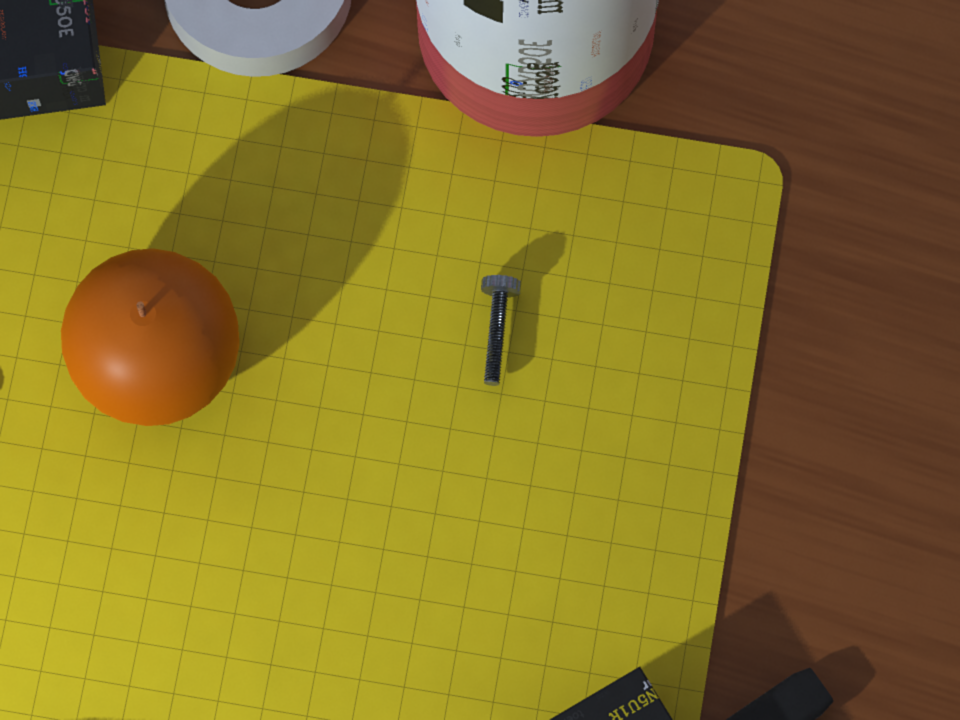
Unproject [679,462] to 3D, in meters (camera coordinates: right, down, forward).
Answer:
(0.072, 0.037, 1.293)

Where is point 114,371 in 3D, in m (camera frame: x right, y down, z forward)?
(-0.127, 0.004, 1.249)

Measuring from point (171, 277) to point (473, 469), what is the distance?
0.428 feet

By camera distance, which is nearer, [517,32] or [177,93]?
[517,32]

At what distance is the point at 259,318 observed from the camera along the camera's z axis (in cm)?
130.8

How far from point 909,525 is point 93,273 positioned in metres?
0.30

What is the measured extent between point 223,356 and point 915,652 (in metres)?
0.27

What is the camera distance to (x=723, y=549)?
50.55 inches

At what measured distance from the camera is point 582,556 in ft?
4.21

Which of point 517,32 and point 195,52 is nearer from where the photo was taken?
point 517,32

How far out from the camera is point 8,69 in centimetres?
129.4

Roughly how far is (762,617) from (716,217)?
0.15 metres

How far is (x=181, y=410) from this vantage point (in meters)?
1.26

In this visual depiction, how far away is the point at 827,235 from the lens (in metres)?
1.32

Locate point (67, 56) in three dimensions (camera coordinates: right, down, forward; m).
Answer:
(-0.148, -0.109, 1.295)

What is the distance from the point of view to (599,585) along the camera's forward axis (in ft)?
4.20

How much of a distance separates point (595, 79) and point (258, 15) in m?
0.13

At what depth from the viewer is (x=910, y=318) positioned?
1310 mm

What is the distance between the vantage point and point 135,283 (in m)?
1.25

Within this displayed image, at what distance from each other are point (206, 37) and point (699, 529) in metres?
0.25
